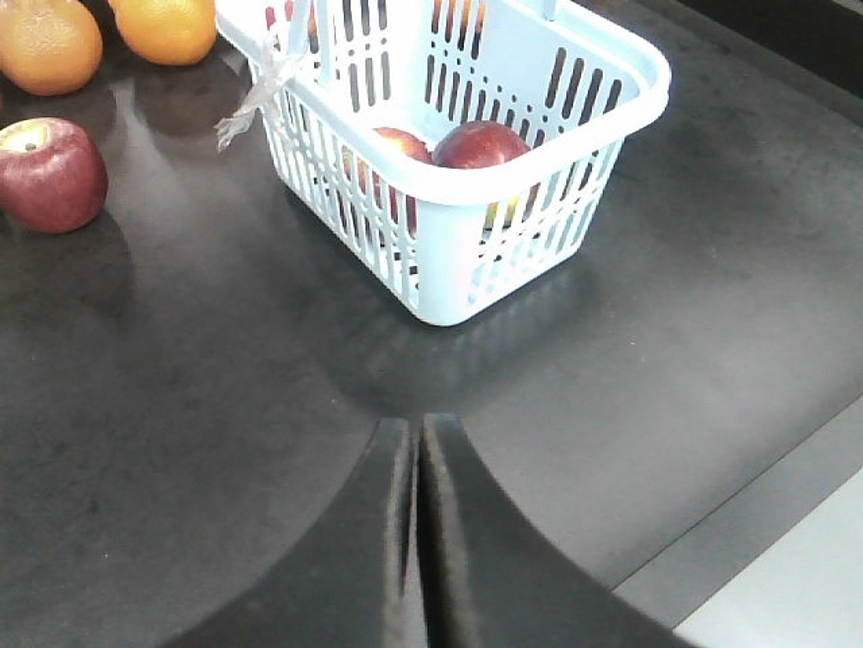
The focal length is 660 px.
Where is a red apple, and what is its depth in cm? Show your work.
Location: (51, 165)
Opposite edges: (53, 118), (53, 232)
Size in pixels = 232 − 118 = 114 px
True size ≈ 8.2 cm
Distance = focal length × true size / size in pixels = 660 × 8.2 / 114 = 47.5 cm
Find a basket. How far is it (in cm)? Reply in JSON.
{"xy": [453, 239], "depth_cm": 36.9}
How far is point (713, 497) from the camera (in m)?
0.376
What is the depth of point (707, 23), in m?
0.749
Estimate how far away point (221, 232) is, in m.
0.509
